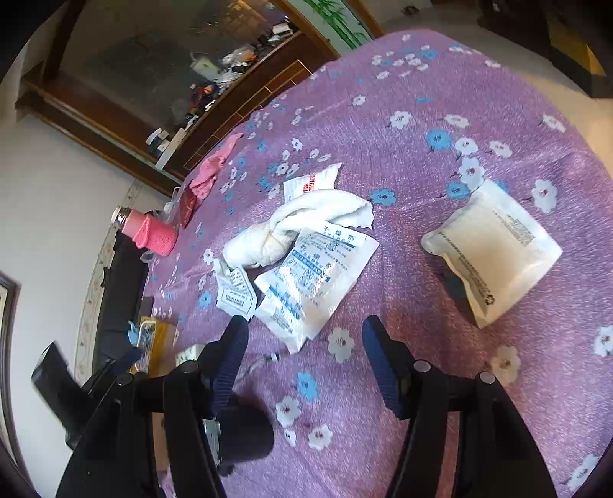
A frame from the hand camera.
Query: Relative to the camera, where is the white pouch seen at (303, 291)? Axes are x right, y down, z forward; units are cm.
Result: (-0.2, 2.4, 17.0)
